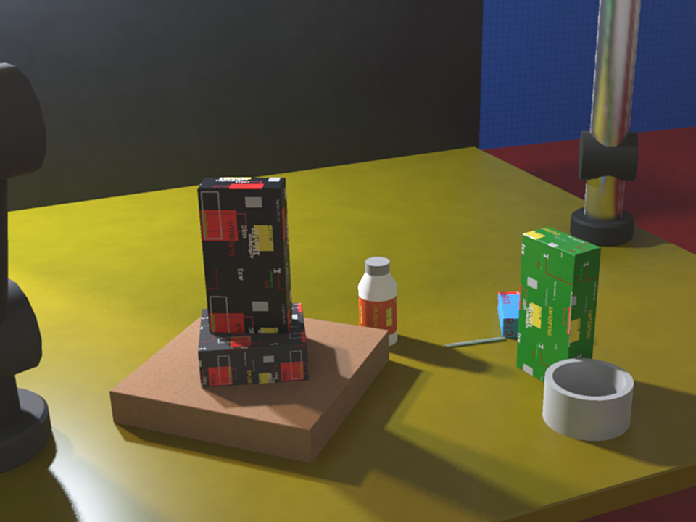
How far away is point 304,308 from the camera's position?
4.348 feet

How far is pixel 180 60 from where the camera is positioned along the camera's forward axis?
1758mm

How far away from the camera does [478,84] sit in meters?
2.008

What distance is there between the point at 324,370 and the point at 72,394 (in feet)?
0.975

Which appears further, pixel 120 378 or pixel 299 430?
pixel 120 378

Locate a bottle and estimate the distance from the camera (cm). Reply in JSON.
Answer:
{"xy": [378, 297], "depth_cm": 118.7}

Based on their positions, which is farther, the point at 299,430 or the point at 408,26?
the point at 408,26

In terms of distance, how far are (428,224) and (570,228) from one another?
0.230 m

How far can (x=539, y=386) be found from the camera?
3.652ft

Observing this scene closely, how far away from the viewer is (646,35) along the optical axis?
4.265 metres

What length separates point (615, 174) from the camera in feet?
4.857

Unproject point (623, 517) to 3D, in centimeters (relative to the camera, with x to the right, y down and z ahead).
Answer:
(52.3, 48.6, 184.9)

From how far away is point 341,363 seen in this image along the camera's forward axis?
1.092 metres

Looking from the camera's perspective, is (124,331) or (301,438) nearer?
(301,438)

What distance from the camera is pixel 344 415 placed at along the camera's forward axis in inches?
41.47

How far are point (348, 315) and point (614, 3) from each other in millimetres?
586

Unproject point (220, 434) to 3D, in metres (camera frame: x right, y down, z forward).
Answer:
(-0.132, 0.180, 1.011)

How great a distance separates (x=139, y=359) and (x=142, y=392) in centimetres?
16.3
